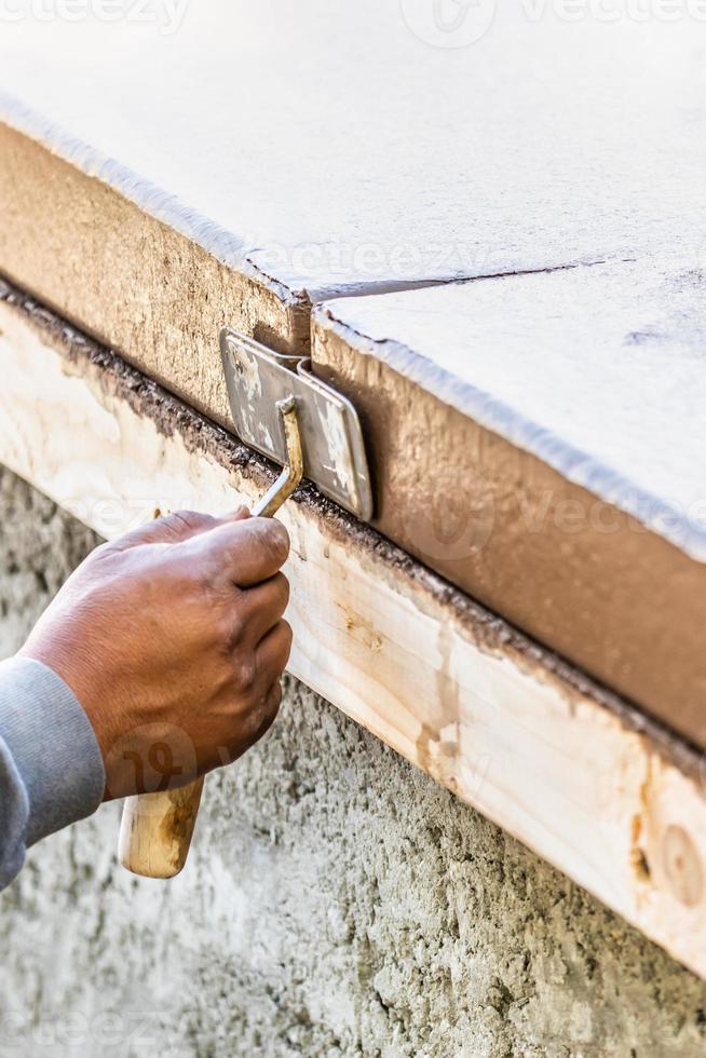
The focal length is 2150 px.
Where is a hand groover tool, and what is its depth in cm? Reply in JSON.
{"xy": [300, 449], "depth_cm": 89.7}
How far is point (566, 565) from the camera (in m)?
0.777
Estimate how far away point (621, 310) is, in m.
0.889
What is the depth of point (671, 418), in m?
0.812
